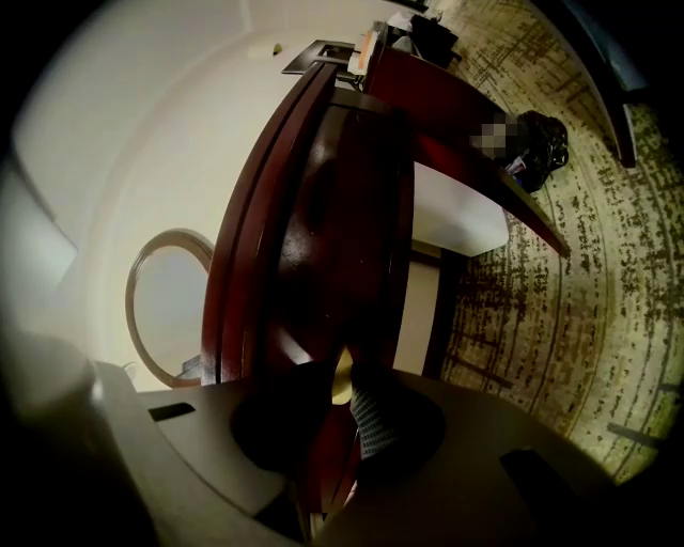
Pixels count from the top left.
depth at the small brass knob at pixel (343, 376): 4.0 inches
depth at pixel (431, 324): 28.1 inches
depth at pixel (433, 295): 28.4 inches
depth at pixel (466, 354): 23.1 inches
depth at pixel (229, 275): 2.9 inches
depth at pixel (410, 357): 27.2 inches
